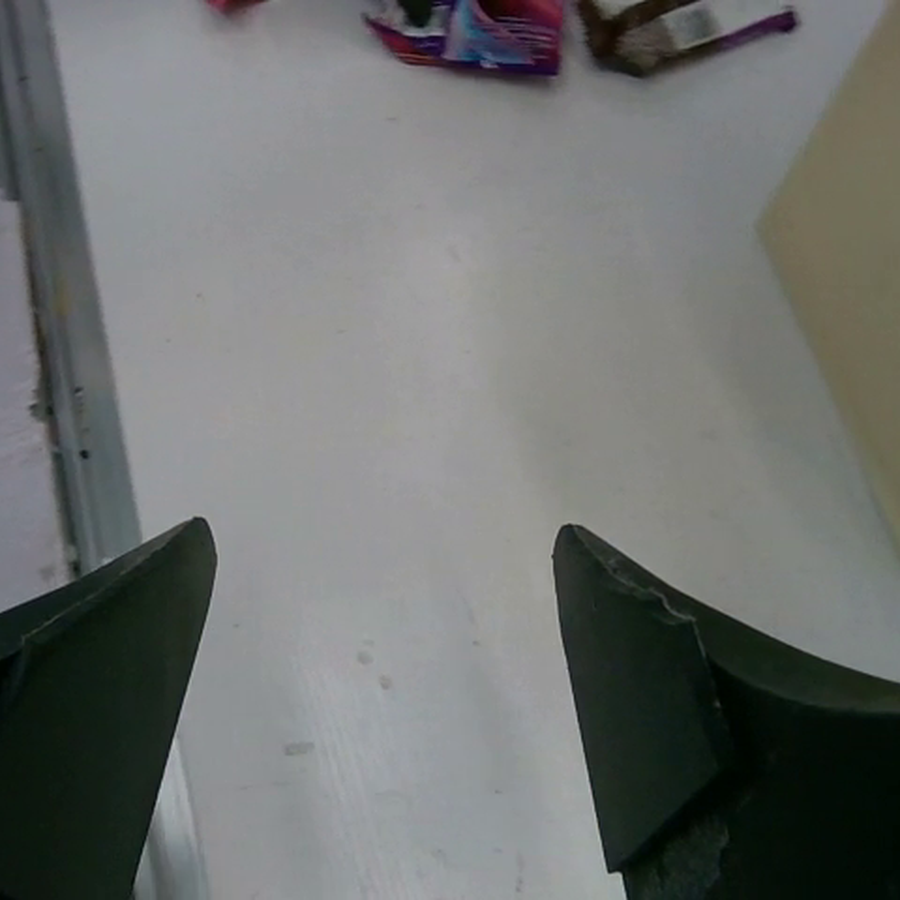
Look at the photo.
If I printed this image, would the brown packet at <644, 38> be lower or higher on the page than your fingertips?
Higher
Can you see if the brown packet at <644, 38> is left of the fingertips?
No
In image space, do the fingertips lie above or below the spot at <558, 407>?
Below
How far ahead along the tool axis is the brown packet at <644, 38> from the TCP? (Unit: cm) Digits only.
36.6
